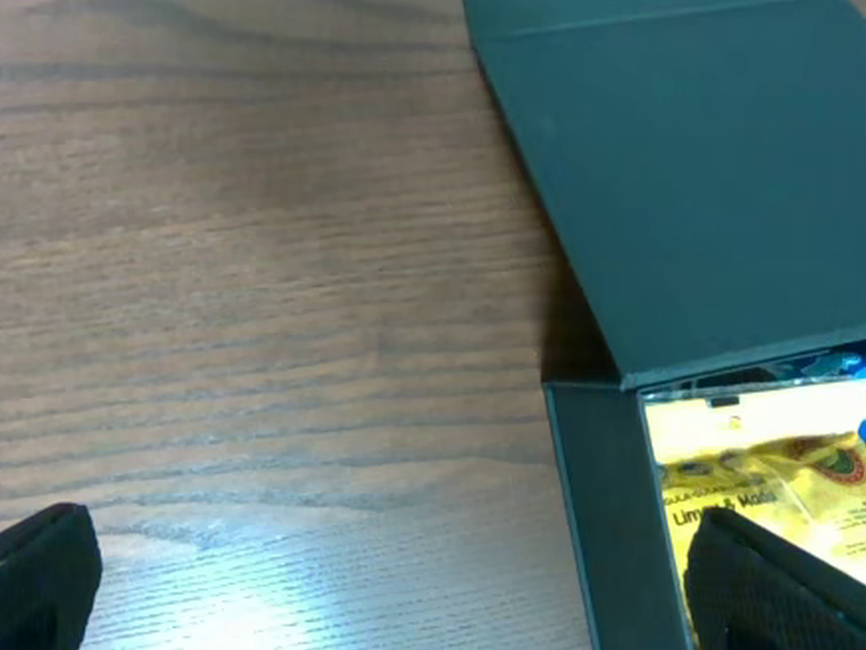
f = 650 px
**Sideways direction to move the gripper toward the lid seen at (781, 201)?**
right

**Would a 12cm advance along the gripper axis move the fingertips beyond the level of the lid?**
no

